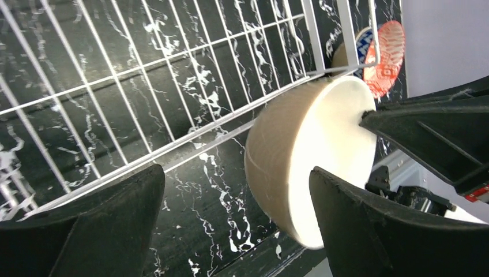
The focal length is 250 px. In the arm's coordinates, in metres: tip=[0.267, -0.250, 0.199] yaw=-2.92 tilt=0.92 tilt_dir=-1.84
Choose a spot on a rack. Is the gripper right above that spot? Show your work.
Rack: pixel (21, 201)
Spot straight below the gripper: (167, 146)
Gap right in the picture ≈ -0.135 m
Gap up in the picture ≈ -0.050 m
Picture right, in the arm's axes = (cos(yaw), sin(yaw)) = (cos(-2.92), sin(-2.92)) = (-0.976, -0.220)
Picture up, in the arm's axes = (-sin(yaw), cos(yaw)) = (0.220, -0.976)
Move = gap right * picture right + gap up * picture up = -0.135 * (-0.976, -0.220) + (-0.050) * (0.220, -0.976) = (0.121, 0.079) m
Target = tip + move = (0.267, -0.250) + (0.121, 0.079) = (0.388, -0.171) m
Length of the move = sqrt(0.121^2 + 0.079^2) = 0.145 m
Lined up (within 0.02 m)? 0.145 >= 0.02, so no
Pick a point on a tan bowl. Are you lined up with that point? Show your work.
Tan bowl: pixel (301, 139)
Spot straight below the gripper: (167, 146)
Gap right in the picture ≈ 0.020 m
Gap up in the picture ≈ 0.020 m
Picture right, in the arm's axes = (cos(yaw), sin(yaw)) = (cos(-2.92), sin(-2.92)) = (-0.976, -0.220)
Picture up, in the arm's axes = (-sin(yaw), cos(yaw)) = (0.220, -0.976)
Move = gap right * picture right + gap up * picture up = 0.020 * (-0.976, -0.220) + 0.020 * (0.220, -0.976) = (-0.015, -0.024) m
Target = tip + move = (0.267, -0.250) + (-0.015, -0.024) = (0.252, -0.274) m
Length of the move = sqrt((-0.015)^2 + (-0.024)^2) = 0.028 m
Lined up (within 0.02 m)? 0.028 >= 0.02, so no
